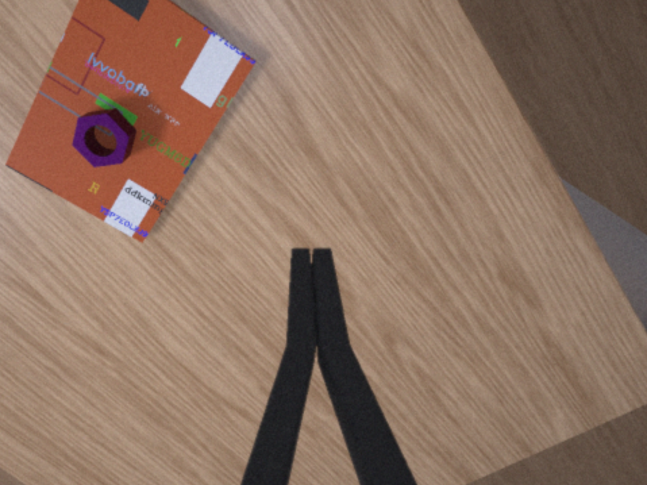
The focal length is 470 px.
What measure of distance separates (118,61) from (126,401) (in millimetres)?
353

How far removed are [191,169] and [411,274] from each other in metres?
0.219

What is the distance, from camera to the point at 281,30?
0.336 metres

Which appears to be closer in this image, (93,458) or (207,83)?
(207,83)

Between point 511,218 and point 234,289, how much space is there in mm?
255

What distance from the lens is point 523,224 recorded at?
423 mm

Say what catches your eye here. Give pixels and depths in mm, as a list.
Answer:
- book (139, 79): 336 mm
- nut (95, 147): 347 mm

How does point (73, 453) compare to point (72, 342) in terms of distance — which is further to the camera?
point (73, 453)

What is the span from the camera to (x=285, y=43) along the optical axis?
0.340 m

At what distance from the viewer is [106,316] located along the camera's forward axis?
445mm

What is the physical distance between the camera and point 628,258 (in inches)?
21.63

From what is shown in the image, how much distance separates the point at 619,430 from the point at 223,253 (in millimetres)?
1797

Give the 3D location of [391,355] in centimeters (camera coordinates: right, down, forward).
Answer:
(6.6, 11.3, 48.5)

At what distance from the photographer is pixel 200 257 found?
16.53 inches

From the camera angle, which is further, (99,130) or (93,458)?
(93,458)

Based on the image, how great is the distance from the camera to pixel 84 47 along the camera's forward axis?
12.72 inches

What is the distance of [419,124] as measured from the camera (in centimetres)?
37.6

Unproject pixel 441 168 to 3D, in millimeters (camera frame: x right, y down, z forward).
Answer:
(96, -62, 394)
